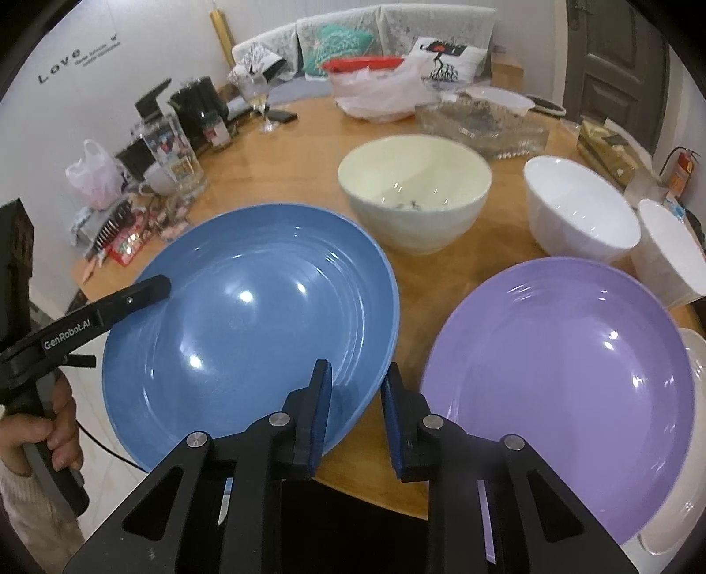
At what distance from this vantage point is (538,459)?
5.4 cm

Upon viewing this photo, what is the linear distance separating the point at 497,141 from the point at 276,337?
32.2 centimetres

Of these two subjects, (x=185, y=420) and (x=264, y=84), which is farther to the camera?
(x=264, y=84)

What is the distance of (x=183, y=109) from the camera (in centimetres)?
42.4

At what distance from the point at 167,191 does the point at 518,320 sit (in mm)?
555

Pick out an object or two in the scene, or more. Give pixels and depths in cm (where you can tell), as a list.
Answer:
- white plate [696, 353]
- clear tray [480, 118]
- cream bowl [417, 194]: 23.7 cm
- purple plate [564, 384]: 13.1 cm

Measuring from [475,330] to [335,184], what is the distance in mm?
231

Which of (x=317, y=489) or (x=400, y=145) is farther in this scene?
(x=400, y=145)

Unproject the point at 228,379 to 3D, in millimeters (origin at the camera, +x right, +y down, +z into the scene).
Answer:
(-77, 49, 153)

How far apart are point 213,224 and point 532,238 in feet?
0.921

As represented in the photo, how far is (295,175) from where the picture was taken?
0.331 meters

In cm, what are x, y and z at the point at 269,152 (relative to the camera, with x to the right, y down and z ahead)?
(-14.1, -25.5, 40.2)

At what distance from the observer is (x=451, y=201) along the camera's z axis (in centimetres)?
21.9

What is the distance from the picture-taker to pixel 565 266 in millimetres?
146

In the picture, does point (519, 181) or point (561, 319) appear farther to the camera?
point (519, 181)

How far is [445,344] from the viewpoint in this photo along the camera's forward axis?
0.152 metres

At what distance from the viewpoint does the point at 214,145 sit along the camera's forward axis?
0.462 meters

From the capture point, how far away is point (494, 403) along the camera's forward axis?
138 mm
